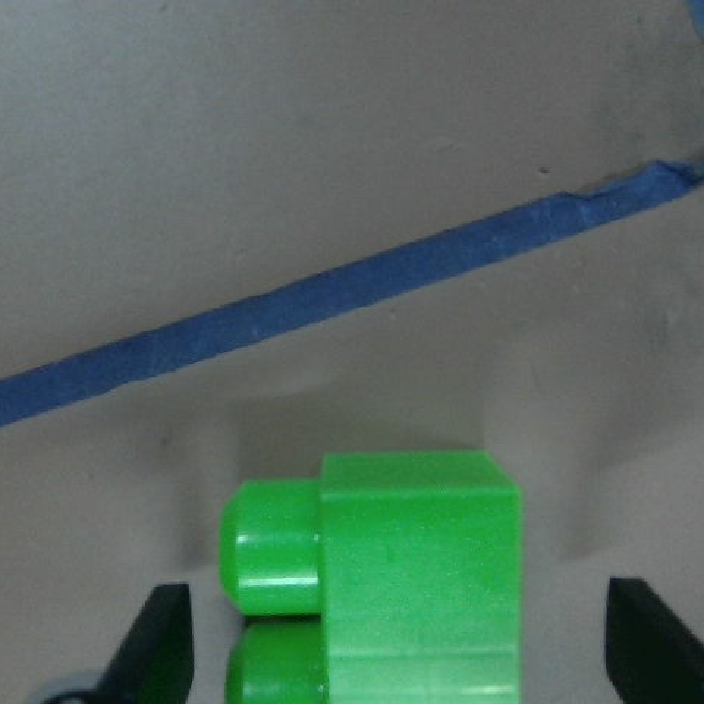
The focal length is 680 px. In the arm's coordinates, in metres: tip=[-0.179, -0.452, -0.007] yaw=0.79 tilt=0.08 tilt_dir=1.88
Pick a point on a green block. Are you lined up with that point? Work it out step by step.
Green block: at (395, 549)
Spot straight below the gripper: (394, 597)
Error right in the image ≈ -0.003 m
Error up in the image ≈ 0.023 m
Image right, in the arm's axes = (cos(yaw), sin(yaw)) = (cos(0.79), sin(0.79)) = (0.704, 0.710)
Image up, in the arm's axes = (-sin(yaw), cos(yaw)) = (-0.710, 0.704)
Move = error right * image right + error up * image up = -0.003 * (0.704, 0.710) + 0.023 * (-0.710, 0.704) = (-0.018, 0.014) m
Goal = tip + move = (-0.179, -0.452) + (-0.018, 0.014) = (-0.197, -0.438) m
Length of the move = sqrt((-0.018)^2 + 0.014^2) = 0.023 m
Lined up (within 0.02 m)? 0.023 >= 0.02, so no
